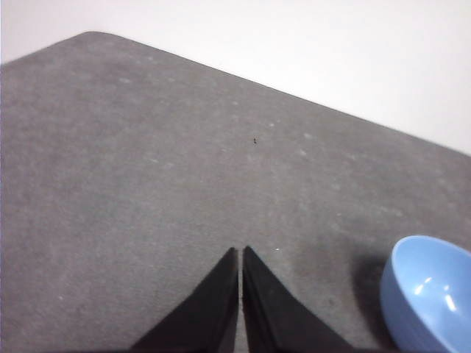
In its own frame, the gripper should go toward the untouched blue bowl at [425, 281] by 0.168 metres to the right and 0.126 metres down.
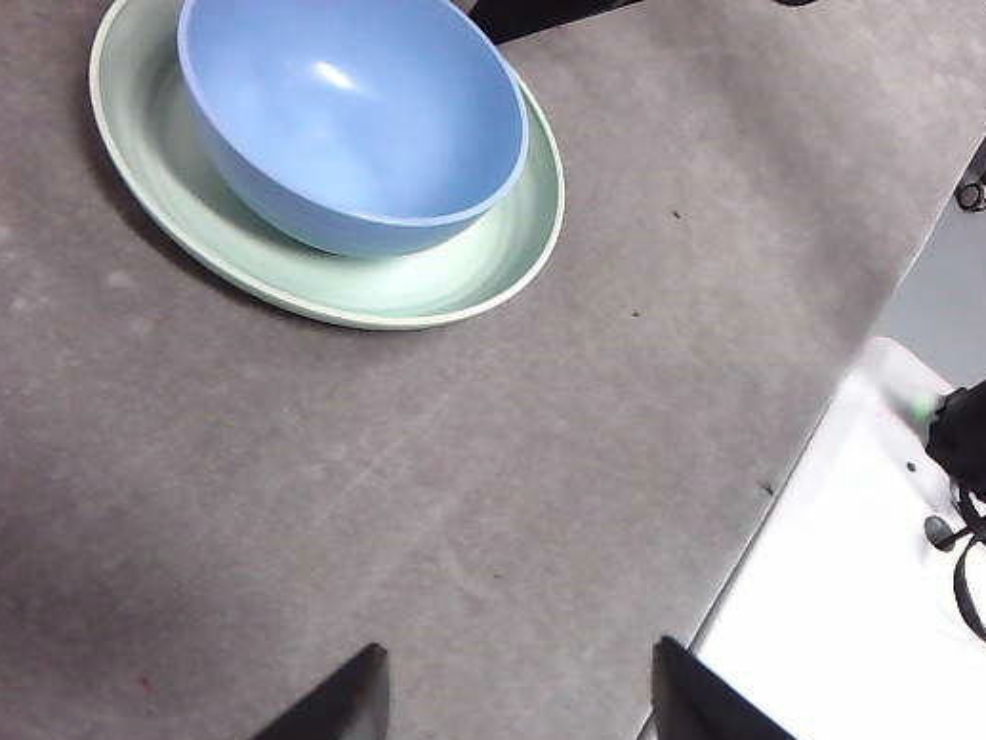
In its own frame, the gripper should go toward the untouched blue bowl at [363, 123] by 0.075 metres to the left and 0.076 metres up.
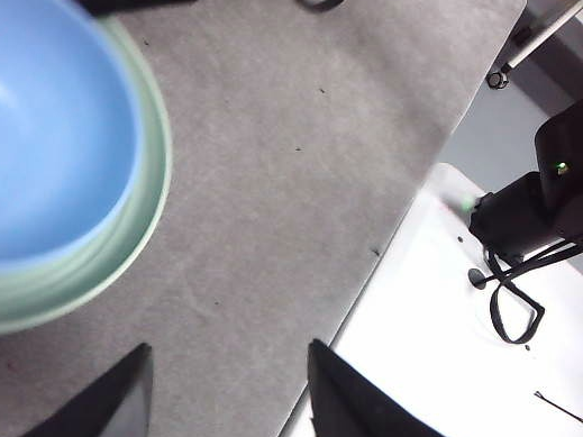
In its own frame, the gripper should go toward the untouched blue bowl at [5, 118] by 0.119 metres to the left and 0.034 metres up.
